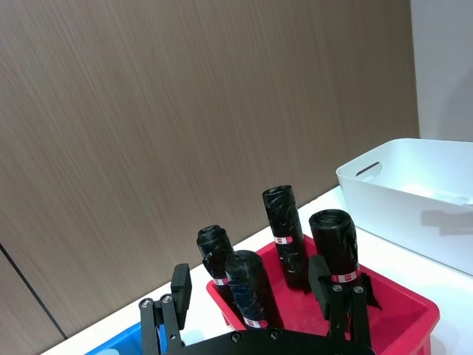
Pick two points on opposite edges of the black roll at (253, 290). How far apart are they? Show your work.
True size ≈ 4.0 cm
Edges: (234, 297), (270, 285)
Size in the image = √((270 − 234)² + (297 − 285)²) = 38 px
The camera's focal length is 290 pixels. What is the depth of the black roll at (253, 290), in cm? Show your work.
Depth = focal length × true size ÷ size in the image = 290 × 4.0 ÷ 38 = 30.5 cm
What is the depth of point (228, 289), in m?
0.39
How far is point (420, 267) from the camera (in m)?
0.44
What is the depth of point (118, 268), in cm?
53.4
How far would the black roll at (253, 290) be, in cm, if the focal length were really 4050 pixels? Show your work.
Depth = focal length × true size ÷ size in the image = 4050 × 4.0 ÷ 38 = 426.3 cm
